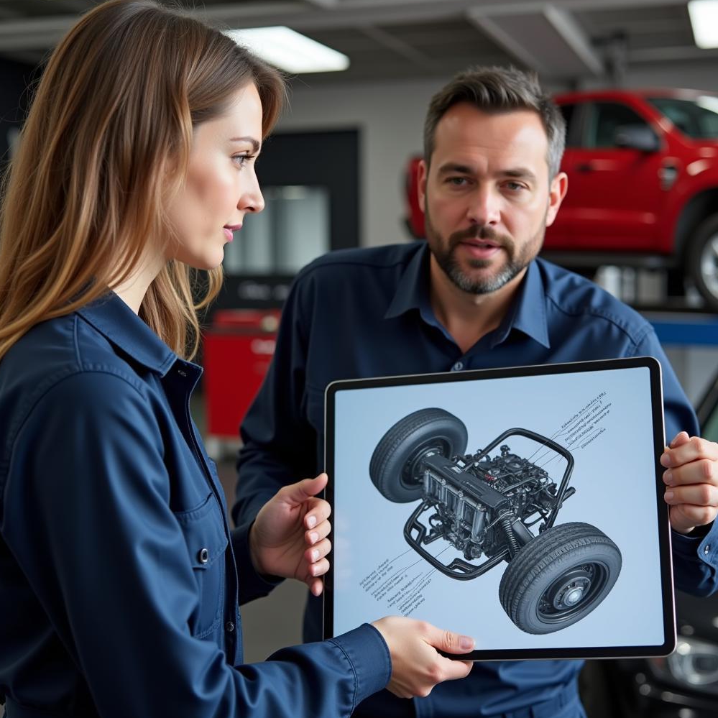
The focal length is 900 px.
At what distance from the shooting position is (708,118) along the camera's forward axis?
5.22m

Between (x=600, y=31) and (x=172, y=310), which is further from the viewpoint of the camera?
(x=600, y=31)

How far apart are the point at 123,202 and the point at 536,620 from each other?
0.79 m

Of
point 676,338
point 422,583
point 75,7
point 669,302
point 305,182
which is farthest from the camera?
point 305,182

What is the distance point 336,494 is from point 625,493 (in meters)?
0.43

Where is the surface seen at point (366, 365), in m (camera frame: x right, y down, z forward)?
(0.01, 0.01, 1.74)

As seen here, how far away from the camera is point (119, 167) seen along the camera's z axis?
3.32 ft

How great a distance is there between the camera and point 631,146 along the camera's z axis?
5194mm

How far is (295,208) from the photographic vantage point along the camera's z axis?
1111cm

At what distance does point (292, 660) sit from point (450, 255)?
89 centimetres

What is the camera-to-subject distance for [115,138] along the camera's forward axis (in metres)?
1.01

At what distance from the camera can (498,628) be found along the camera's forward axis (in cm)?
128

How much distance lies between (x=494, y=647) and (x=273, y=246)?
1012cm

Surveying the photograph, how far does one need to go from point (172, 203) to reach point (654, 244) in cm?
436

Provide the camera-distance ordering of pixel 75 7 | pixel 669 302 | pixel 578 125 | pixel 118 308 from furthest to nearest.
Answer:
pixel 75 7, pixel 578 125, pixel 669 302, pixel 118 308

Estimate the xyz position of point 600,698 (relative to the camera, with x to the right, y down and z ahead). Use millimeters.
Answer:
(661, 930, 2452)

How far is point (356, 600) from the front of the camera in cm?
133

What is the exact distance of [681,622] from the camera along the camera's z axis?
233cm

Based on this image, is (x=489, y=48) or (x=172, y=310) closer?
(x=172, y=310)

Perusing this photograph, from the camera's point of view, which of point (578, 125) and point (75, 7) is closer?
point (578, 125)

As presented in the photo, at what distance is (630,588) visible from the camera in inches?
49.7

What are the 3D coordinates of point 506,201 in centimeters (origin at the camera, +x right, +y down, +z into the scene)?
(28, -30, 170)

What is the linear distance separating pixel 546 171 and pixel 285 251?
950 centimetres
